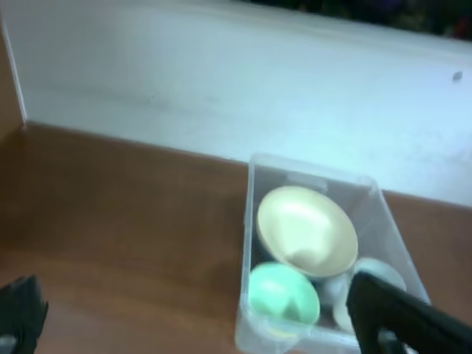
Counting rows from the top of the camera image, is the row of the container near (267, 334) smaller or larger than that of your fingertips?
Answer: larger
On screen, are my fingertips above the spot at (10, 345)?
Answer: yes
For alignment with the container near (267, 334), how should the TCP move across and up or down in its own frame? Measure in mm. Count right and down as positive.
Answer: (95, 316)
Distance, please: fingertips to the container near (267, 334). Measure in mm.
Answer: 401
